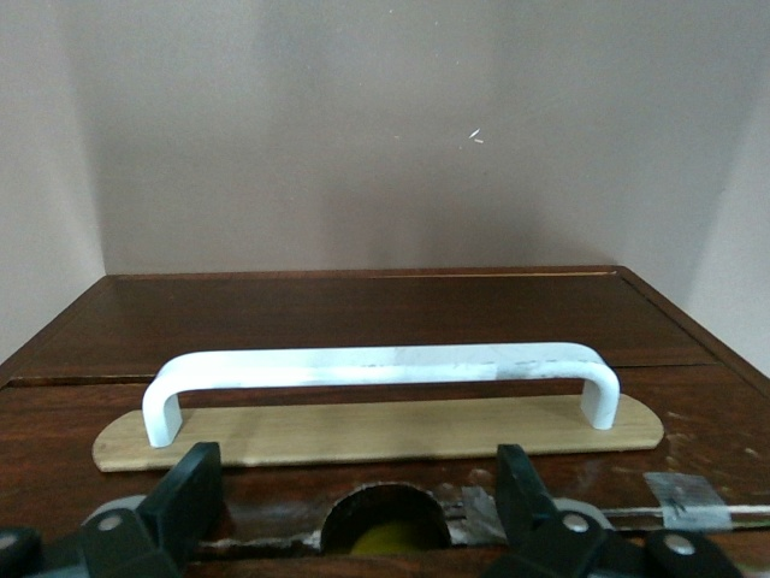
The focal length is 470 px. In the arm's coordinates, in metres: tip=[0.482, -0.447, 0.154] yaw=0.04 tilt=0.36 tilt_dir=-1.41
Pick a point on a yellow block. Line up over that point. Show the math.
Yellow block: at (391, 537)
Where the gripper would land: (359, 470)
Gap right in the picture ~ 0.010 m
Gap up in the picture ~ 0.001 m
Picture right, in the arm's axes = (cos(yaw), sin(yaw)) = (cos(0.04), sin(0.04)) = (0.999, 0.040)
Picture up, in the arm's axes = (-sin(yaw), cos(yaw)) = (-0.040, 0.999)
Move = gap right * picture right + gap up * picture up = 0.010 * (0.999, 0.040) + 0.001 * (-0.040, 0.999) = (0.010, 0.001) m
New position = tip + move = (0.482, -0.447) + (0.010, 0.001) = (0.492, -0.446) m
Length of the move = sqrt(0.010**2 + 0.001**2) = 0.010 m
Lined up before moving (within 0.02 m)? 0.010 < 0.02, so yes
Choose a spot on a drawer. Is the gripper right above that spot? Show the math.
Drawer: at (362, 318)
Where the gripper would land: (359, 470)
Gap right in the picture ~ 0.002 m
Gap up in the picture ~ 0.007 m
Picture right, in the arm's axes = (cos(yaw), sin(yaw)) = (cos(0.04), sin(0.04)) = (0.999, 0.040)
Picture up, in the arm's axes = (-sin(yaw), cos(yaw)) = (-0.040, 0.999)
Move = gap right * picture right + gap up * picture up = 0.002 * (0.999, 0.040) + 0.007 * (-0.040, 0.999) = (0.002, 0.007) m
New position = tip + move = (0.482, -0.447) + (0.002, 0.007) = (0.484, -0.440) m
Length of the move = sqrt(0.002**2 + 0.007**2) = 0.007 m
Lined up (within 0.02 m)? 0.007 < 0.02, so yes
